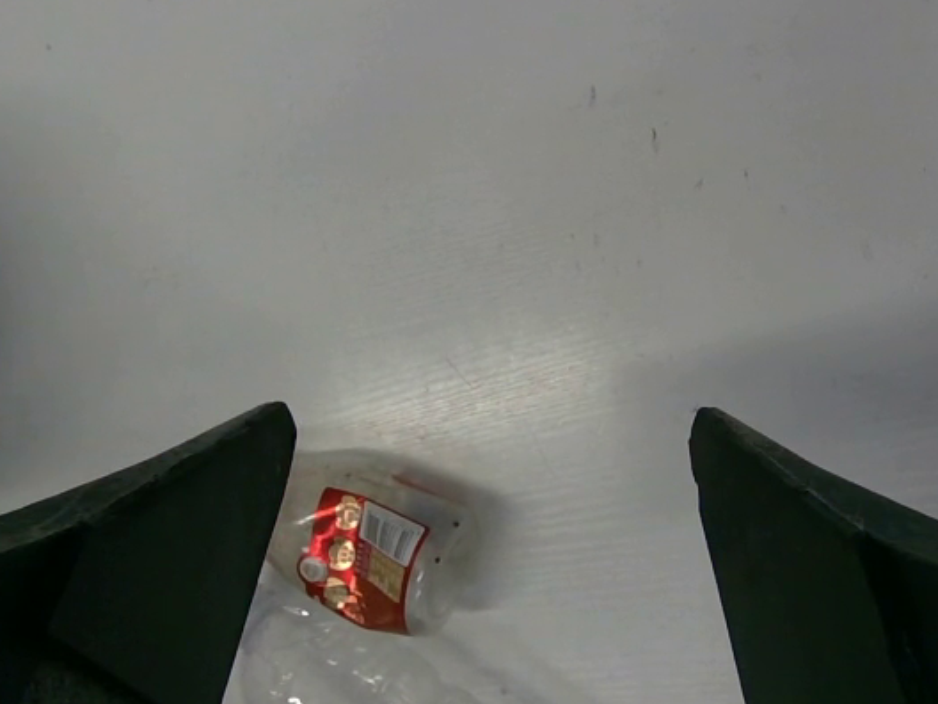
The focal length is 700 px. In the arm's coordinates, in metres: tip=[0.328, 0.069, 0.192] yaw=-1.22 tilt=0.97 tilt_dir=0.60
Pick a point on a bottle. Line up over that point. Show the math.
Bottle: at (375, 544)
Spot straight below the gripper: (633, 398)
Error right in the picture ~ -0.101 m
Error up in the picture ~ -0.062 m
Picture right, in the arm's axes = (cos(yaw), sin(yaw)) = (cos(-1.22), sin(-1.22)) = (0.344, -0.939)
Picture up, in the arm's axes = (-sin(yaw), cos(yaw)) = (0.939, 0.344)
Move = error right * picture right + error up * picture up = -0.101 * (0.344, -0.939) + (-0.062) * (0.939, 0.344) = (-0.093, 0.074) m
New position = tip + move = (0.328, 0.069) + (-0.093, 0.074) = (0.235, 0.143) m
Length of the move = sqrt((-0.093)**2 + 0.074**2) = 0.119 m
Already lined up (within 0.02 m)? 0.119 >= 0.02, so no
